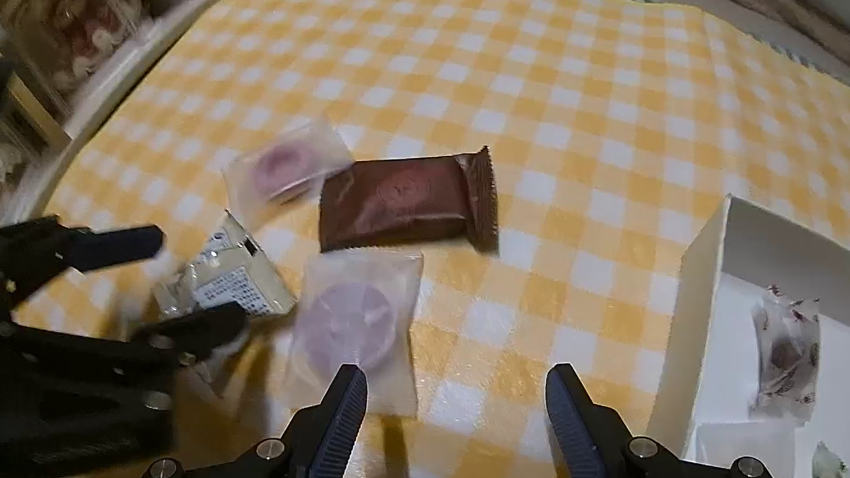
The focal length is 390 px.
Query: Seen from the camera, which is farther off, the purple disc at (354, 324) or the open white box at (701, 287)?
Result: purple disc
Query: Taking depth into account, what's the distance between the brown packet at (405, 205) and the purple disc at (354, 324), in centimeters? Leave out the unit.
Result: 6.0
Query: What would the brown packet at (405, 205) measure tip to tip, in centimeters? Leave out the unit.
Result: 9.1
